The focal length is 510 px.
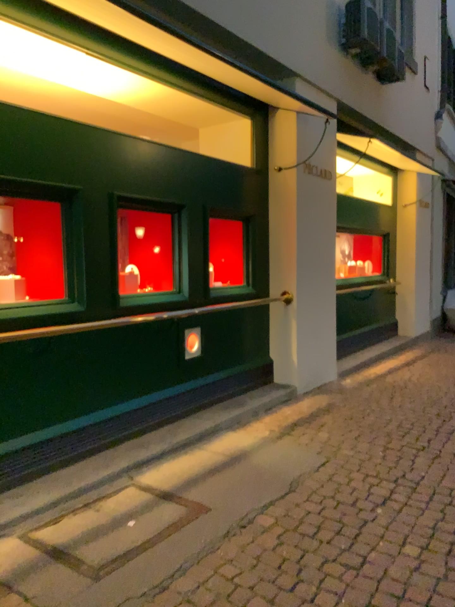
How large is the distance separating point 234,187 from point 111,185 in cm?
154

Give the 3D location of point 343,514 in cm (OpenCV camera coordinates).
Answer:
(62, 116, 270)

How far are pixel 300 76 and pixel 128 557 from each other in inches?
169

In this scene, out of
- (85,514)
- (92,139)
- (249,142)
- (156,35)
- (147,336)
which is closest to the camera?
(85,514)

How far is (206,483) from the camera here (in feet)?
9.75

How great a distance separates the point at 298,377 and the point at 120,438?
201 centimetres

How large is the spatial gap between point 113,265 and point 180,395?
126cm

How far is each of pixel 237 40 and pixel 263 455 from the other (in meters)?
3.18

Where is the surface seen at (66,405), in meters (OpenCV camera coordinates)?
(-1.01, 0.68, 3.19)

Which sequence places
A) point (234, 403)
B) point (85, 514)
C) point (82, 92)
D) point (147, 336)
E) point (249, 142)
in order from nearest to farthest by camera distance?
point (85, 514), point (147, 336), point (82, 92), point (234, 403), point (249, 142)

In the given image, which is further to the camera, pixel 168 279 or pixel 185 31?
pixel 168 279

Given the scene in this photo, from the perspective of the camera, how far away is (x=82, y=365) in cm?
328

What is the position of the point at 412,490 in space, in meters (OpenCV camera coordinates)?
(1.10, 1.15, 3.00)

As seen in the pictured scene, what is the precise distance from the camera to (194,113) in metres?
4.47

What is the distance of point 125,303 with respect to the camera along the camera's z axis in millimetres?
3598

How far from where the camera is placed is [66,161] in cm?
312

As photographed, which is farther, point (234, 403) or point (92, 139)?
point (234, 403)

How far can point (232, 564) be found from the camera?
7.30ft

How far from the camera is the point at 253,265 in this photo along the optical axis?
4.98 metres

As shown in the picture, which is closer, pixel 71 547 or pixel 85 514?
pixel 71 547

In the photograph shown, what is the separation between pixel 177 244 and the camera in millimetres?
4145

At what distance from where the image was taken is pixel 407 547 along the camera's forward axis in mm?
2422

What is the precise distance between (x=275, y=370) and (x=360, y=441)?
4.46 ft
